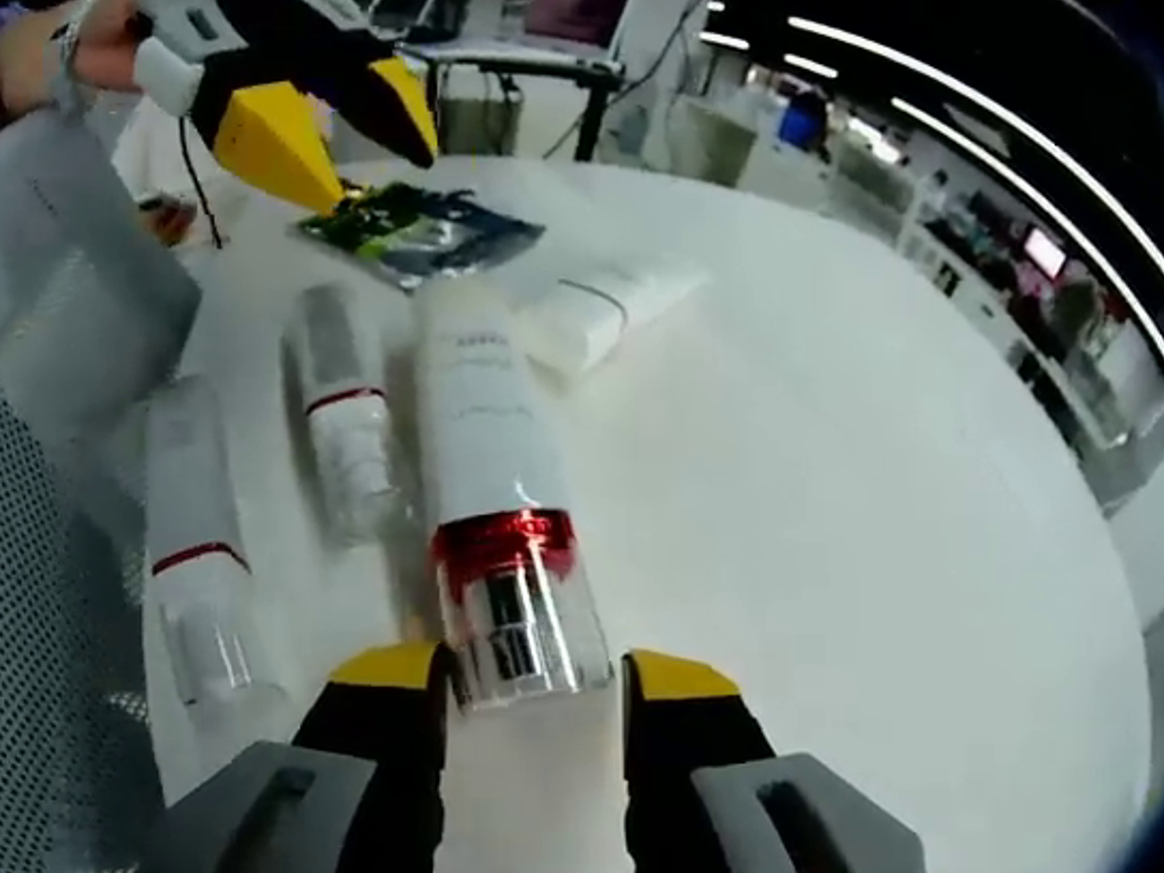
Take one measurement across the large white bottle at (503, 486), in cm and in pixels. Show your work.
Physical size ≈ 3.7 cm
Edges: (427, 506), (560, 473)
Apparent size = √((560 - 427)² + (506 - 473)²) = 137 px
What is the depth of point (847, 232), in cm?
63.9
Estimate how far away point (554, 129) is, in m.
1.603
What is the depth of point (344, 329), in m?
0.161
